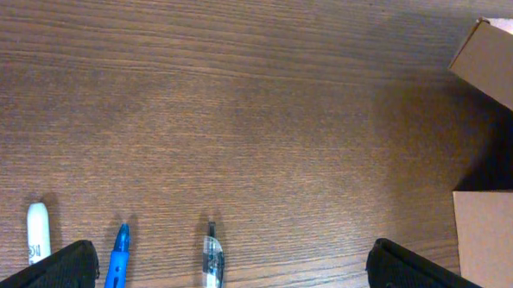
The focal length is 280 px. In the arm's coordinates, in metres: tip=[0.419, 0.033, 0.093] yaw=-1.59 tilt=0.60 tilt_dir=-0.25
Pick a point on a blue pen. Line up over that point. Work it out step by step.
Blue pen: pixel (114, 285)
Spot straight below the gripper: (212, 222)
Error right in the picture ≈ -0.060 m
Error up in the picture ≈ -0.037 m
Picture right, in the arm's axes = (cos(yaw), sin(yaw)) = (cos(-1.59), sin(-1.59)) = (-0.019, -1.000)
Picture up, in the arm's axes = (-sin(yaw), cos(yaw)) = (1.000, -0.019)
Move = error right × picture right + error up × picture up = -0.060 × (-0.019, -1.000) + (-0.037) × (1.000, -0.019) = (-0.036, 0.061) m
New position = tip + move = (0.419, 0.033) + (-0.036, 0.061) = (0.383, 0.094) m
Distance to move = √((-0.036)² + 0.061²) = 0.071 m
Lined up already (within 0.02 m)? 0.071 ≥ 0.02, so no
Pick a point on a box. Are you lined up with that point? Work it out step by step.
Box: pixel (481, 64)
Spot straight below the gripper: (212, 222)
Error right in the picture ≈ 0.193 m
Error up in the picture ≈ 0.116 m
Picture right, in the arm's axes = (cos(yaw), sin(yaw)) = (cos(-1.59), sin(-1.59)) = (-0.019, -1.000)
Picture up, in the arm's axes = (-sin(yaw), cos(yaw)) = (1.000, -0.019)
Move = error right × picture right + error up × picture up = 0.193 × (-0.019, -1.000) + 0.116 × (1.000, -0.019) = (0.112, -0.195) m
New position = tip + move = (0.419, 0.033) + (0.112, -0.195) = (0.531, -0.162) m
Distance to move = √(0.112² + (-0.195)²) = 0.225 m
Lined up (within 0.02 m)? 0.225 ≥ 0.02, so no
